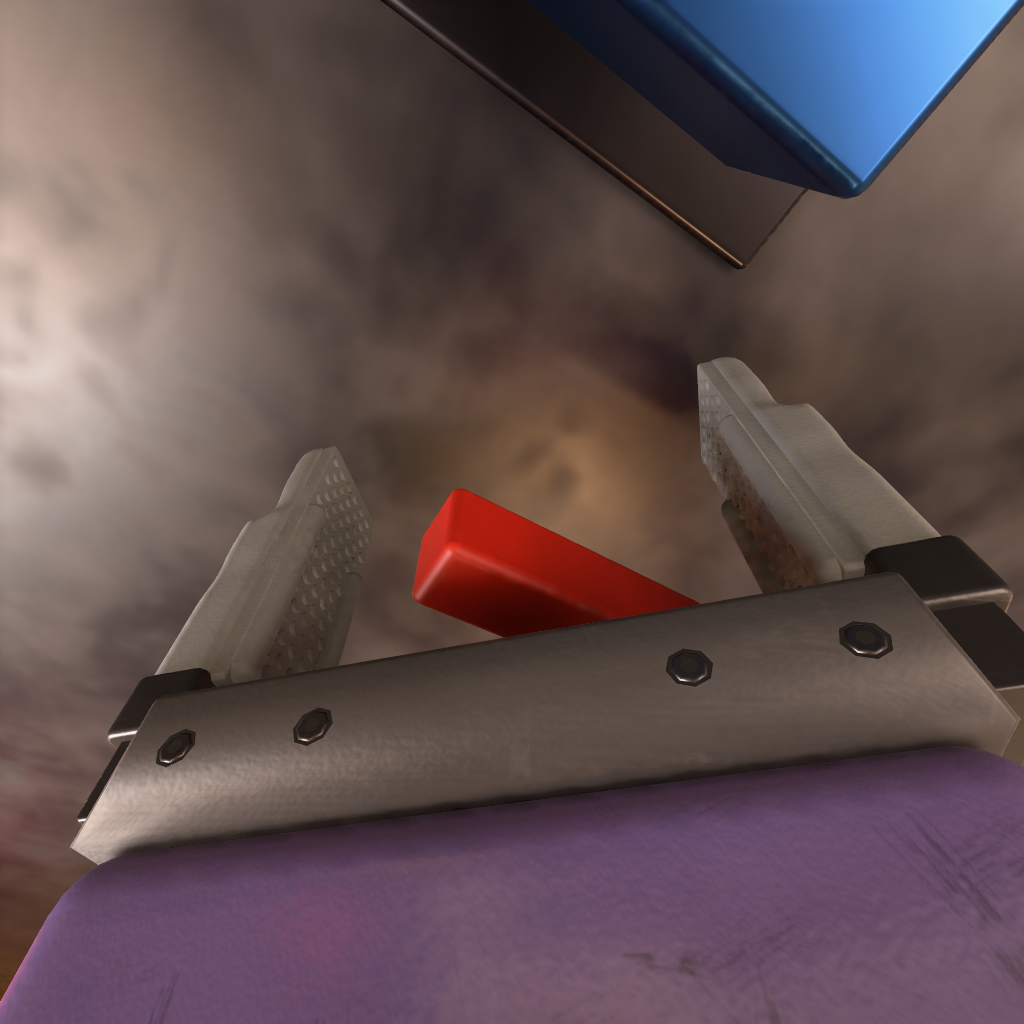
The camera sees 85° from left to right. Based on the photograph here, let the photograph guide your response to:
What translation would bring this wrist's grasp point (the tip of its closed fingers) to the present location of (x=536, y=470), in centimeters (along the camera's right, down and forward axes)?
(0.5, 0.4, 1.7)

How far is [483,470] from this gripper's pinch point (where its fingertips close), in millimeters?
21

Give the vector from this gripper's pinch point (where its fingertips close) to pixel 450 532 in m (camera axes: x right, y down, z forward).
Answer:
(-0.012, 0.020, -0.063)

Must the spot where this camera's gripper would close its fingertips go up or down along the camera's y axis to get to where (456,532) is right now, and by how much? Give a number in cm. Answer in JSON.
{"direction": "down", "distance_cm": 2.0}

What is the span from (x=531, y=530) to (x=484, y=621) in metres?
0.018

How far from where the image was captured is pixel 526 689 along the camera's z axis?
2.46 inches

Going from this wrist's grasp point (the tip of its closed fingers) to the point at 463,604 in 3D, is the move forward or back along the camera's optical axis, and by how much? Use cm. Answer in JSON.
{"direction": "back", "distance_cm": 5.9}

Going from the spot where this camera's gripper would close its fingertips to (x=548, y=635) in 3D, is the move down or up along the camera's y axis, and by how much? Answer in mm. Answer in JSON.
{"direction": "down", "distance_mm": 31}

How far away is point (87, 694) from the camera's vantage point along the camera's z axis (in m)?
0.230

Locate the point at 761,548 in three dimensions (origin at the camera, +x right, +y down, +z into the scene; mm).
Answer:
(50, 7, 113)

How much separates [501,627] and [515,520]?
0.019 metres

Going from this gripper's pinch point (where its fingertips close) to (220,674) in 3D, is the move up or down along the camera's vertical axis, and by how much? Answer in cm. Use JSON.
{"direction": "down", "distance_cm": 4.3}

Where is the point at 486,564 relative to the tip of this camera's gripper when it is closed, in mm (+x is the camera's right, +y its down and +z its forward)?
(-6, 25, -64)

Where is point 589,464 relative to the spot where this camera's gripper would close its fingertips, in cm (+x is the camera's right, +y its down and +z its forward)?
(2.1, 0.2, 1.6)

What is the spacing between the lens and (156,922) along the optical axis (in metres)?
0.051

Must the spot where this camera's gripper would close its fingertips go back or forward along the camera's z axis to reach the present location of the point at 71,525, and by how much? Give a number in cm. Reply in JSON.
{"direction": "forward", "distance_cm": 2.7}

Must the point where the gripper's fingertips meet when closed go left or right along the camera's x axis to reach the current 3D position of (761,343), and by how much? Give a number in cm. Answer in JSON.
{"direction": "right", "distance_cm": 6.3}

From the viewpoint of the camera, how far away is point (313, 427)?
160mm

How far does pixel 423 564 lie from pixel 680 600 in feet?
0.174

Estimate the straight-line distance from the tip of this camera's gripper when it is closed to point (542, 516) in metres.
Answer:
0.034
